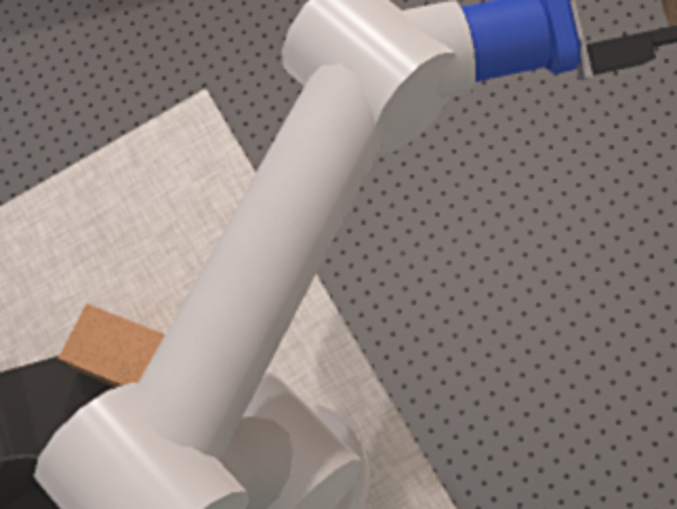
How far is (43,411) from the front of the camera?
102.1 centimetres

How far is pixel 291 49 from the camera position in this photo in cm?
83.1

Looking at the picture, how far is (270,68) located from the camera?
2.097 m

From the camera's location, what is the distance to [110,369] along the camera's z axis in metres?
0.974

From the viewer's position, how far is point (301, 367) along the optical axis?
99.3 cm

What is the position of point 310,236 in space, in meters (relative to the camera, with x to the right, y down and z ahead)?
(-0.019, -0.012, 0.761)

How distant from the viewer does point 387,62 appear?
31.14 inches

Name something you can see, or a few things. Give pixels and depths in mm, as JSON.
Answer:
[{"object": "box", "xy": [110, 348], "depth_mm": 981}]

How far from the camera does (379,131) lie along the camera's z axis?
806 millimetres

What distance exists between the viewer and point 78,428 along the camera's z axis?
69.2cm
